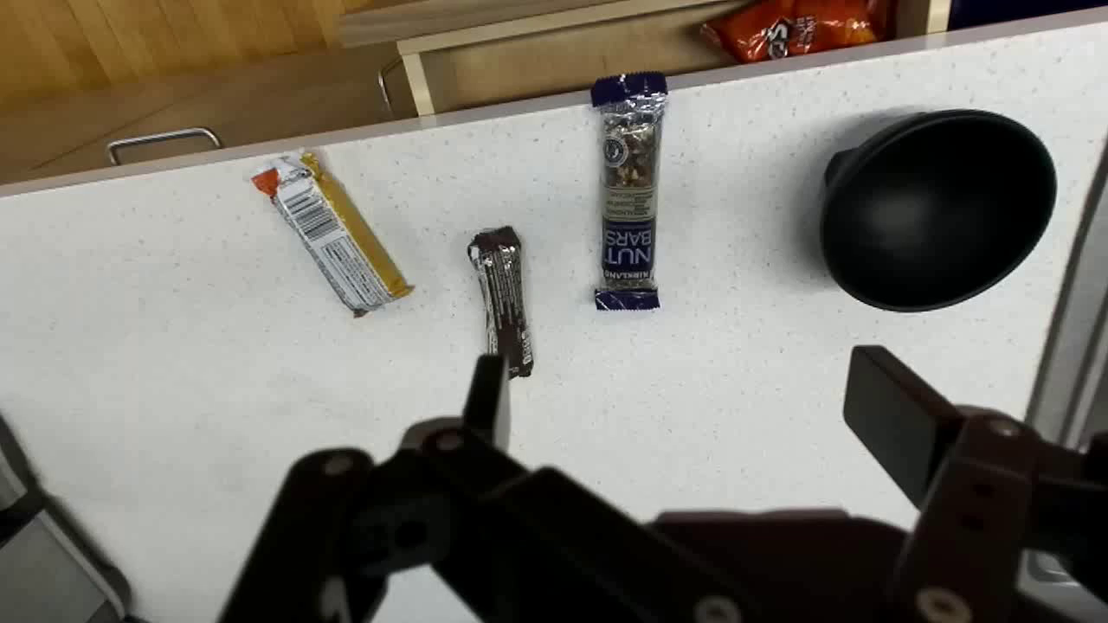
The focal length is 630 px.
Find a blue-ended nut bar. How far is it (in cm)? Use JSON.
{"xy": [629, 190], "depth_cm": 40.3}
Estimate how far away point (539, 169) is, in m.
0.42
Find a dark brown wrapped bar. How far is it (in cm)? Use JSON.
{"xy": [504, 298], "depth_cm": 43.9}
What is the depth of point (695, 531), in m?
0.09
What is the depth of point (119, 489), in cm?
61.5
